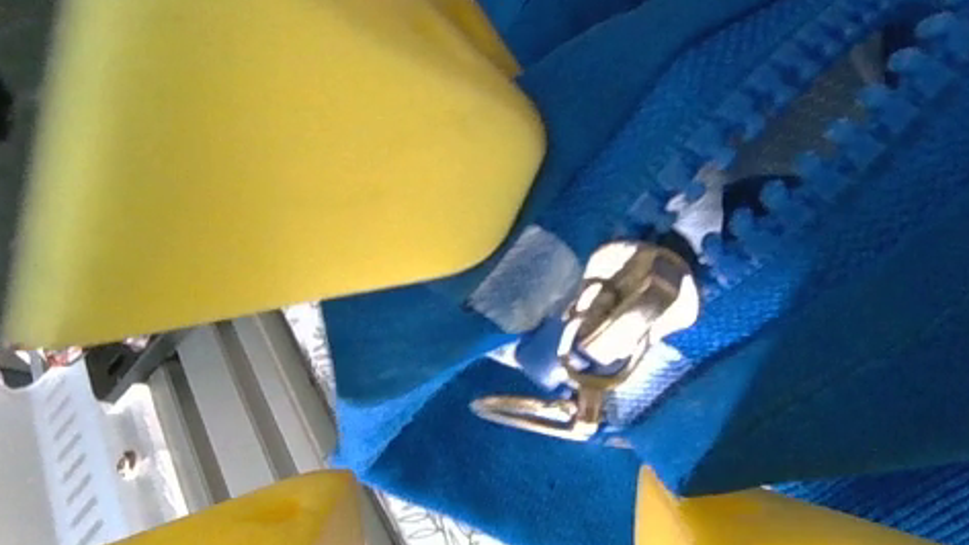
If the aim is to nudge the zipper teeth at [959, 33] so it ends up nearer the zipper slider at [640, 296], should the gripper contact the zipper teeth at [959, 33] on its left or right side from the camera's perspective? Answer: right
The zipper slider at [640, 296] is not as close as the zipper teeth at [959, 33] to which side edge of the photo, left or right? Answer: right
